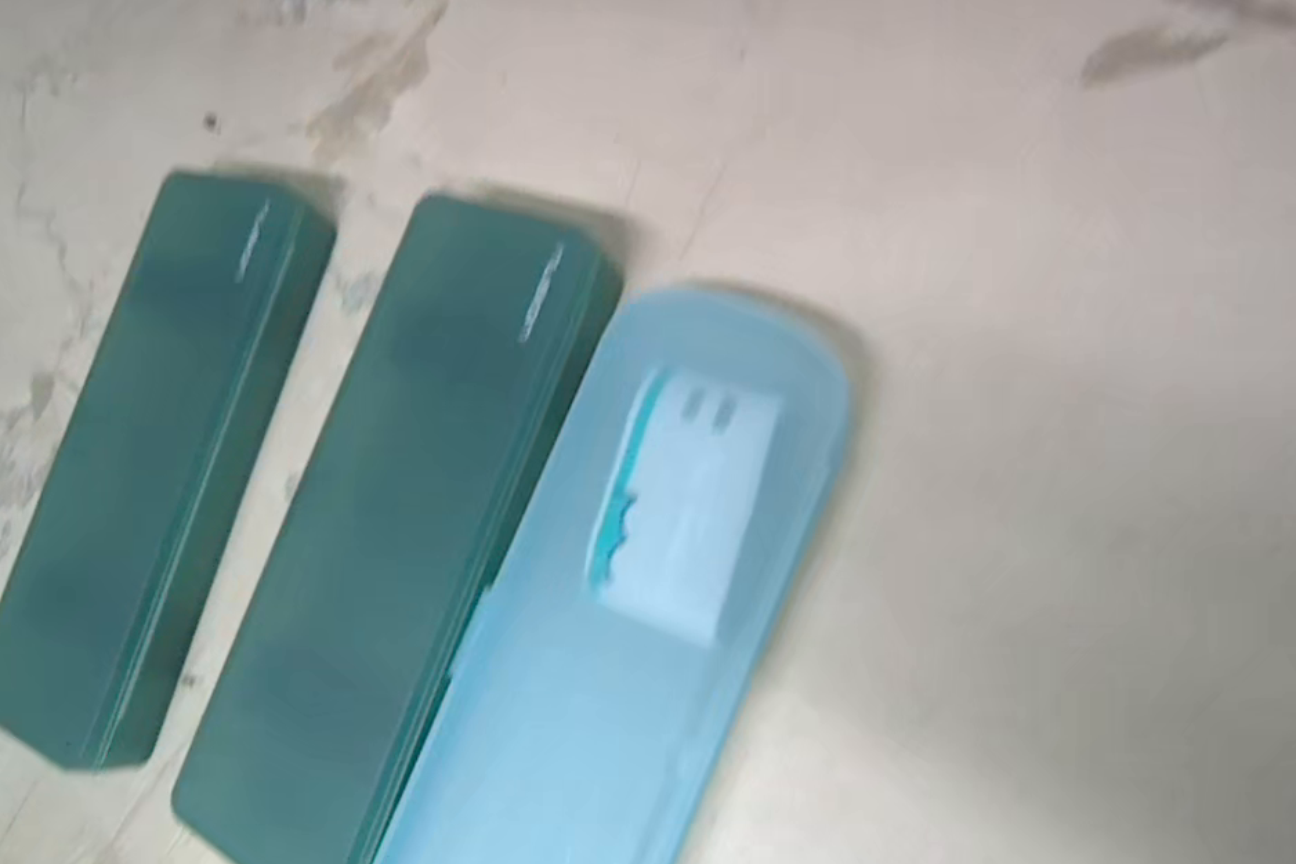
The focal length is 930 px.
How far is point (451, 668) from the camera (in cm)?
26.5
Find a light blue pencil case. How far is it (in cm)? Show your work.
Position in the image: (623, 622)
Edge pixels: (452, 672), (709, 777)
Size in pixels = sqrt((709 - 452)^2 + (777 - 672)^2) = 278 px
Physical size: about 7.8 cm
Depth = focal length * physical size / size in pixels = 930 * 7.8 / 278 = 26.1 cm
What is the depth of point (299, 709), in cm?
27.2
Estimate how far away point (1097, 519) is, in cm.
22.3
